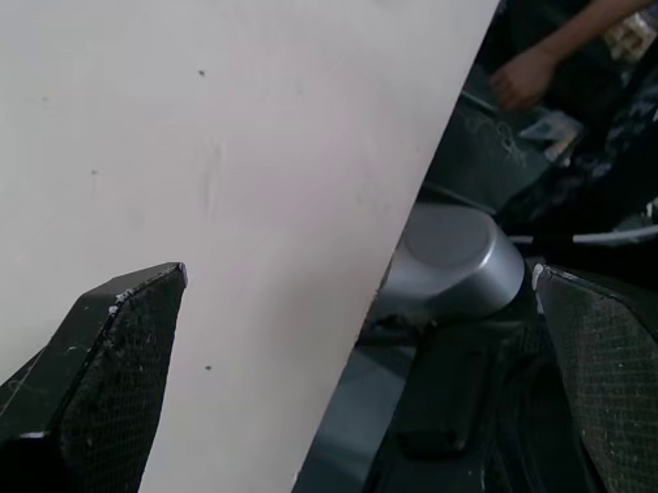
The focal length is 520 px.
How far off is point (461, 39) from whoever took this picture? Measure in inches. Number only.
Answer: 9.3
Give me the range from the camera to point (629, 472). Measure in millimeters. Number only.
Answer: 73
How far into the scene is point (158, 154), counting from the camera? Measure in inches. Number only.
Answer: 5.3
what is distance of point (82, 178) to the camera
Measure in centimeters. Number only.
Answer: 12.1
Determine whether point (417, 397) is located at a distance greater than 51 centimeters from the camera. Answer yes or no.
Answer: No
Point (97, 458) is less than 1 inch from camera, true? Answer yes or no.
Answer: No
